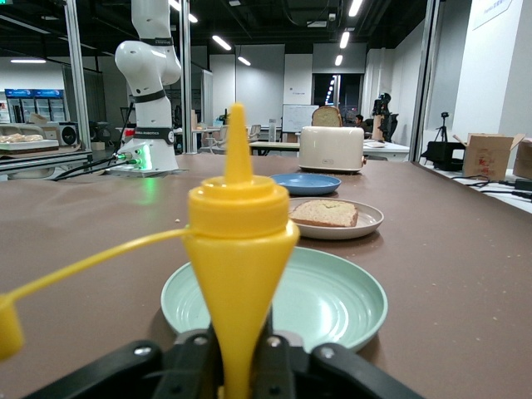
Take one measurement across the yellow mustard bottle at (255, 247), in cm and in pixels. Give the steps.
True span ≈ 3.8 cm
Edges: (192, 264), (298, 236)
Apparent span = √((298 − 192)² + (264 − 236)²) = 110 px
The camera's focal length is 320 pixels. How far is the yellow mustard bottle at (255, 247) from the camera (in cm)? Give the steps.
Depth = focal length × true span / apparent span = 320 × 3.8 / 110 = 11.1 cm
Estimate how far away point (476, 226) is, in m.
0.581
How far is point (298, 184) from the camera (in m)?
0.891
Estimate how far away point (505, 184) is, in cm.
104.5
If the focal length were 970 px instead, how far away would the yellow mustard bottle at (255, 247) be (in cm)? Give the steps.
Depth = focal length × true span / apparent span = 970 × 3.8 / 110 = 33.5 cm
